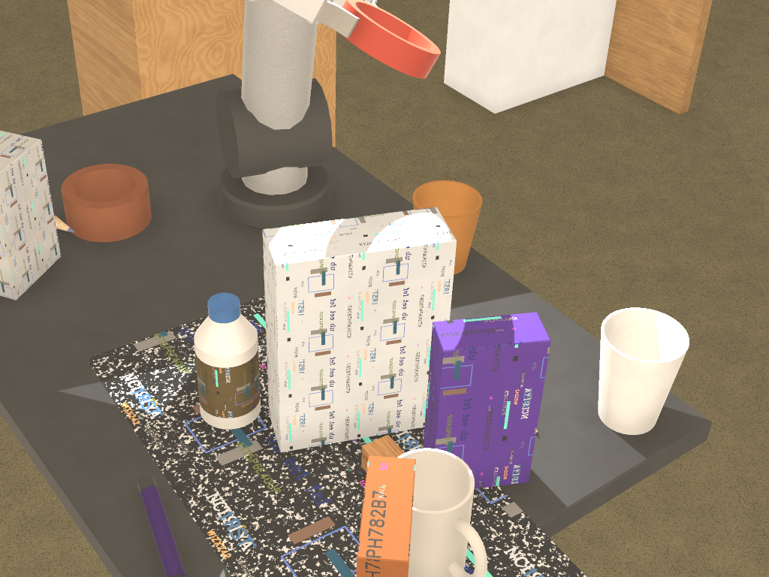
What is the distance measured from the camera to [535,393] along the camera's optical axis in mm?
993

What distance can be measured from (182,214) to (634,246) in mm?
1339

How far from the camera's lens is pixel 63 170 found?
4.852 feet

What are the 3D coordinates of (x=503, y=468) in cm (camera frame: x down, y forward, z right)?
(16.6, 104.4, 11.0)

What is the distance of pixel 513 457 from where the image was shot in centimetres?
103.8

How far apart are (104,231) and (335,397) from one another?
1.438 ft

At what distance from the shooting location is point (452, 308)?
1273mm

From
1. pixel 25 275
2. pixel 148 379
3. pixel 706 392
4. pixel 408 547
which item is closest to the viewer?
pixel 408 547

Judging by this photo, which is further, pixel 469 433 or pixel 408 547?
pixel 469 433

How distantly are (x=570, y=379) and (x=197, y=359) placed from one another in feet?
1.28

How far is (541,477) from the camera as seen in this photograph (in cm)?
106.9

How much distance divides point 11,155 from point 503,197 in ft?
5.15

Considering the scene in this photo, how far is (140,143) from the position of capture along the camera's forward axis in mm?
1542

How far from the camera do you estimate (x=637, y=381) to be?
1066 millimetres

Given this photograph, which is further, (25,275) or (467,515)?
(25,275)

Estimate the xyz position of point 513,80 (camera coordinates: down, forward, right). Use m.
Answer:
(-0.537, 2.919, 0.333)

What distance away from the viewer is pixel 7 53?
3.13m

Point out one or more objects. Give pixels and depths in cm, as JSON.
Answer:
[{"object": "box", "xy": [487, 394], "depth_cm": 98.2}]
